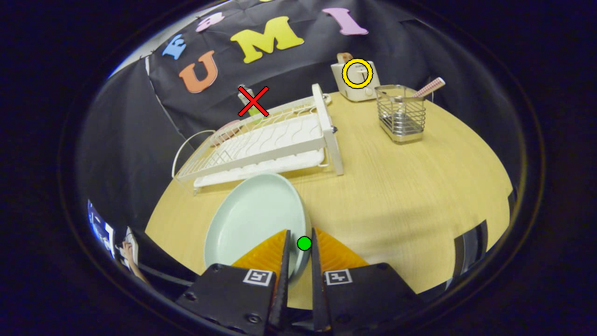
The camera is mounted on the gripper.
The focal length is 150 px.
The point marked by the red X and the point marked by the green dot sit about 61 cm from each other.
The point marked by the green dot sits 11 cm from the camera.
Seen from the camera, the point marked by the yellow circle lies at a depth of 34 cm.
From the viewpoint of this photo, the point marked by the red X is 53 cm away.
